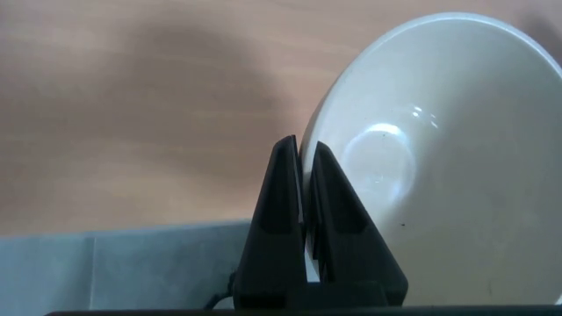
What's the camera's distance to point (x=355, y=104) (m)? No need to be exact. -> Close to 0.15 m.
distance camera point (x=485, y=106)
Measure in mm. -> Estimated at 150 mm.
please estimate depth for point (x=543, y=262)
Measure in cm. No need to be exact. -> Maybe 13 cm.
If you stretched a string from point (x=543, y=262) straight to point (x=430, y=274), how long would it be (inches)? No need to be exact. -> Close to 2 in.
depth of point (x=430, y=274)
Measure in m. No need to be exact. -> Its depth is about 0.15 m.
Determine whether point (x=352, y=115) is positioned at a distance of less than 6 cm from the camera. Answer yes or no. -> No.
